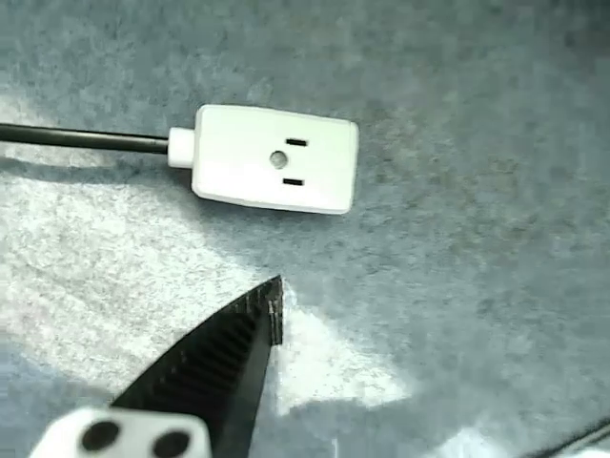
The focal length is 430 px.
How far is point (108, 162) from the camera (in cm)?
14.3
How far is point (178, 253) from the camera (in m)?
0.15
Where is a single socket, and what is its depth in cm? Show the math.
Position in the image: (274, 172)
Edges: (168, 147), (355, 168)
Apparent size = sqrt((355 - 168)^2 + (168 - 147)^2) = 188 px
Real size ≈ 5.6 cm
Depth = focal length * real size / apparent size = 430 * 5.6 / 188 = 12.8 cm
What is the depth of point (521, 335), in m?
0.17
